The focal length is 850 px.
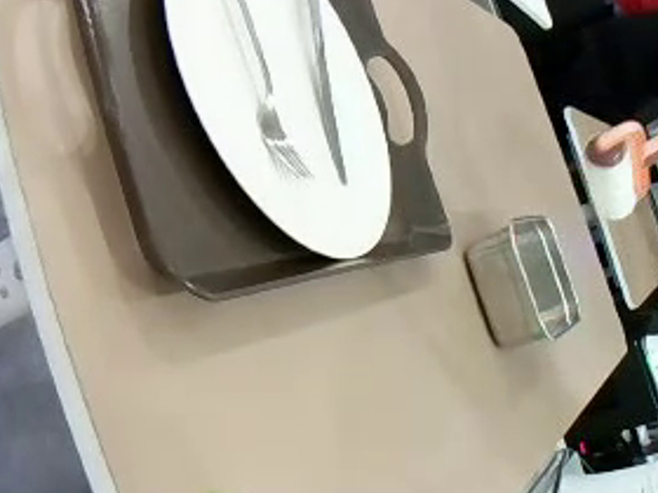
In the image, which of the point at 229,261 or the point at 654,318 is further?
the point at 654,318

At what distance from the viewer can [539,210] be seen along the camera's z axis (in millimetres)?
1132

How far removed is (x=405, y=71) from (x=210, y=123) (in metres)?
0.320

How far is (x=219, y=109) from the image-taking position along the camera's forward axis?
0.496 metres

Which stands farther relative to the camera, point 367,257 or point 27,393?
point 27,393

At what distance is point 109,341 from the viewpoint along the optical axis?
385 millimetres

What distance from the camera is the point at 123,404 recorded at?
378 millimetres

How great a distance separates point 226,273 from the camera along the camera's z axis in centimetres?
47.6

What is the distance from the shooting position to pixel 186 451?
40.2cm

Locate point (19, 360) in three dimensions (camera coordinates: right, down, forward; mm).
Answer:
(-529, 186, 1384)

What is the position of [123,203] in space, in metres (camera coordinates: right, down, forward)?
(-0.105, -0.022, 0.426)

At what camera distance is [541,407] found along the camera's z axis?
87.1cm

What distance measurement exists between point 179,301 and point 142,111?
0.348 ft

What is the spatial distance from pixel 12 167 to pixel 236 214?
0.533 feet

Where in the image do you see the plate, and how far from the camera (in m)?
[283,52], 0.587 m

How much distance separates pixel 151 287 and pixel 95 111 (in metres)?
0.095

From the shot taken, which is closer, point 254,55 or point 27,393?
point 254,55

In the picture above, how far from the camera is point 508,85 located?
3.943 feet
